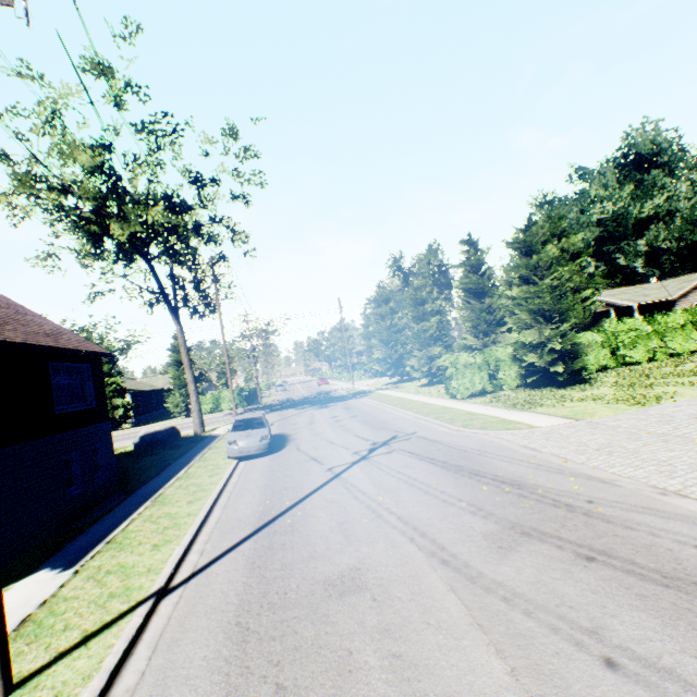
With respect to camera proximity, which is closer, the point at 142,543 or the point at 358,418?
the point at 142,543

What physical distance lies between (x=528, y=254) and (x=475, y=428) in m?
12.4

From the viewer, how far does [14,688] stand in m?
4.21

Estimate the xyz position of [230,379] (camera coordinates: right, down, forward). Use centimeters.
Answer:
(-785, 206, 2314)

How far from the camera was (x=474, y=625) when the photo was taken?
413cm

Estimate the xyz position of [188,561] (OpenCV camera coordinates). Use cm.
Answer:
(-317, 423, 692)

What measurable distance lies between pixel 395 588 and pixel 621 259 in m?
71.6

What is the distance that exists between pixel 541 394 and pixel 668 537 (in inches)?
561

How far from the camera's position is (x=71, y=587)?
6434 mm

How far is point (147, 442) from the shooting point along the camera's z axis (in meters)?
23.5

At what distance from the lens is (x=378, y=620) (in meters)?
4.48

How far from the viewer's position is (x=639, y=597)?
412 centimetres

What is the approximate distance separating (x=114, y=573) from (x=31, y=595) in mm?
1406

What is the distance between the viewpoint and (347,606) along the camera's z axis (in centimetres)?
484

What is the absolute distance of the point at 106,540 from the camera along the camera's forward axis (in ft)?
27.5

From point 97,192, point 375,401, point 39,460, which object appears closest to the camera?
point 39,460

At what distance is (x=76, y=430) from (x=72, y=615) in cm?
1181

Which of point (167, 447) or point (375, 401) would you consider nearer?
point (167, 447)

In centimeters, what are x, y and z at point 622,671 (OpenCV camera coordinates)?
(259, 305, 330)

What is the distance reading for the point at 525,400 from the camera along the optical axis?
17.5 m

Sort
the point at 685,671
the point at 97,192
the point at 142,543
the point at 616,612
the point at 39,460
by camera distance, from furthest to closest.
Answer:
the point at 97,192
the point at 39,460
the point at 142,543
the point at 616,612
the point at 685,671

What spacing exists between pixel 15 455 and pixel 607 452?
1768 centimetres

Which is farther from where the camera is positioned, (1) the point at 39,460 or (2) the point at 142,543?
(1) the point at 39,460
